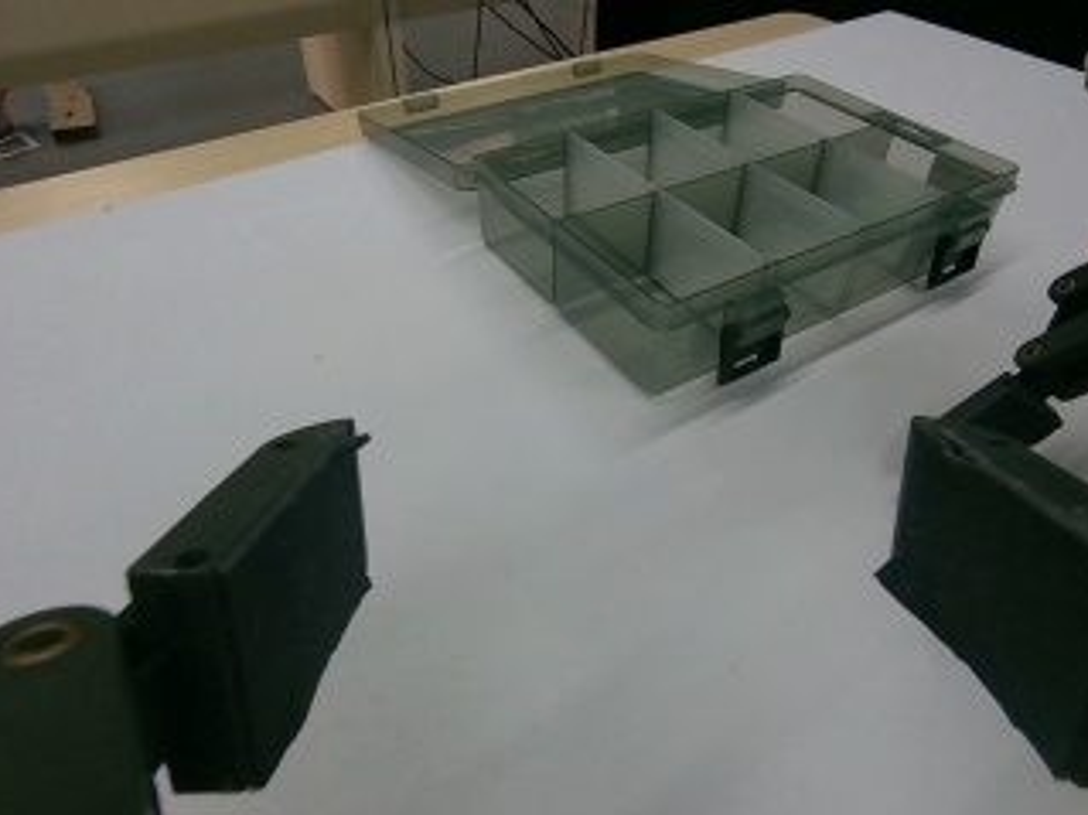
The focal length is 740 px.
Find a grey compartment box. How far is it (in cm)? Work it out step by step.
Pixel: (659, 257)
Endpoints: (499, 251), (1015, 174)
Span in pixels = sqrt((1015 - 499)**2 + (251 - 174)**2) = 522 px
Real span ~ 21.7 cm
Depth = focal length * real span / span in pixels = 740 * 21.7 / 522 = 30.8 cm
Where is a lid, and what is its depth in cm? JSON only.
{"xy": [438, 127], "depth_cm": 41.4}
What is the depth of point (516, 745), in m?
0.17
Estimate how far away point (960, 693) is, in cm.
18.7
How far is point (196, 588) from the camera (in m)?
0.06
